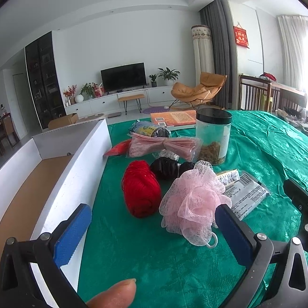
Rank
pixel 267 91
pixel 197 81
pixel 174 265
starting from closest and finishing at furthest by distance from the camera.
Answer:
pixel 174 265 < pixel 267 91 < pixel 197 81

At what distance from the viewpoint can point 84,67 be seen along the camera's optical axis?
2.386 metres

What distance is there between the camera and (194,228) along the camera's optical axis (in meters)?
0.162

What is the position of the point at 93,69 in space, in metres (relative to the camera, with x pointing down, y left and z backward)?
(-1.748, 1.228, -2.447)

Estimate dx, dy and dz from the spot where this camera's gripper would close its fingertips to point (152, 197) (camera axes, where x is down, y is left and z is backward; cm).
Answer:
(2.4, 0.0, -9.3)

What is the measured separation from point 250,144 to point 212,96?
6.289 feet

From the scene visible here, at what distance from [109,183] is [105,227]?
0.118 meters

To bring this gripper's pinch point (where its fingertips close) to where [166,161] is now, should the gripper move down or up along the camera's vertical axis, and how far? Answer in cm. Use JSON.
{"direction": "up", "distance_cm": 2.8}

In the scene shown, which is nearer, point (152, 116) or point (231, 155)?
point (231, 155)

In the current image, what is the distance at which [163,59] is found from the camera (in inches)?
99.43

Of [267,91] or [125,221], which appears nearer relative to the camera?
[125,221]

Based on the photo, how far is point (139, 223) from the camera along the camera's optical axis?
22.5cm

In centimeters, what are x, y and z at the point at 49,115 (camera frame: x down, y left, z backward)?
(-92.0, 238.4, -264.4)

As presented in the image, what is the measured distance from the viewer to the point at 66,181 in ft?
0.602

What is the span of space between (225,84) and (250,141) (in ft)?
8.141

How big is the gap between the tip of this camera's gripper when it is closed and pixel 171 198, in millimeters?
66

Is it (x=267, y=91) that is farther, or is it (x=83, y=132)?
(x=267, y=91)

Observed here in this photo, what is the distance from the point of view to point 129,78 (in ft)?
8.684

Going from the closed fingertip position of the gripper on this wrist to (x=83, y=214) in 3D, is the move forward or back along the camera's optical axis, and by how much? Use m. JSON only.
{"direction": "back", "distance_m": 0.036}

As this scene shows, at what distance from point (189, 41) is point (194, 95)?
159.3 centimetres

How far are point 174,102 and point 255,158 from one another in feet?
8.180

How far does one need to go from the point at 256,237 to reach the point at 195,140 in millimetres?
263

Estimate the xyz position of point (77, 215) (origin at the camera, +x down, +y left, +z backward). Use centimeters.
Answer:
(4.2, 5.3, -8.5)

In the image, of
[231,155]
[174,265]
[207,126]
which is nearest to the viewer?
[174,265]

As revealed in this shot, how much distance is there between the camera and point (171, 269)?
0.150 m

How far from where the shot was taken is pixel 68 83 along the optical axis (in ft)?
8.139

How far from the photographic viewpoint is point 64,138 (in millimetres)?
409
